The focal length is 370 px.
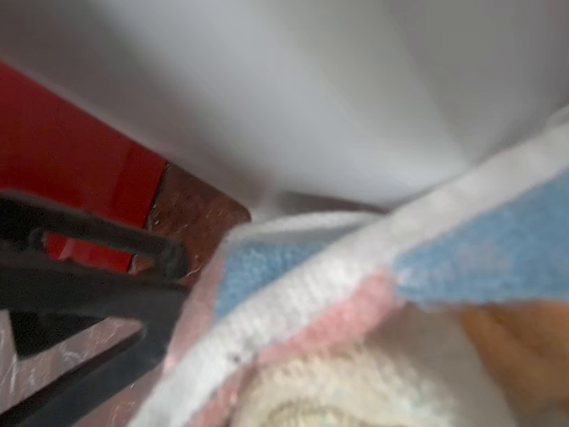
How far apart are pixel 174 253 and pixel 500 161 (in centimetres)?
14.5

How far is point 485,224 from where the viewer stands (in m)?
0.053

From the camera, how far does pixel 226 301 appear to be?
0.203ft

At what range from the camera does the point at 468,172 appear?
57 mm

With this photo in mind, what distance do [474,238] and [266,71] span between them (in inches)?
1.46

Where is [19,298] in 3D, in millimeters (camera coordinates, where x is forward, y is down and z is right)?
(86, 18, -61)

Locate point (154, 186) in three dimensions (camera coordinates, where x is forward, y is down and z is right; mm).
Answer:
(287, -19, -100)

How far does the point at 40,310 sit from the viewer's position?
8.9 centimetres

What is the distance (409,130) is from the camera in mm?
55

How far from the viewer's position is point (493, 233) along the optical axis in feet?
0.174

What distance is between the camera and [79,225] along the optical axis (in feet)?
0.513

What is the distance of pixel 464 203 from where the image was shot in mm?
54

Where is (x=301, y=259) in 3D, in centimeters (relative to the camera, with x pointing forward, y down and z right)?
(5.8, 0.7, 0.3)

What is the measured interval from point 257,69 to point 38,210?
5.44 inches

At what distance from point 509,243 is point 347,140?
27 mm

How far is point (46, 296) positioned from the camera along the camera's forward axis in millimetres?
90

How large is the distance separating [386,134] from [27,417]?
10.3 cm

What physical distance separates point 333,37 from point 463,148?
0.089 ft
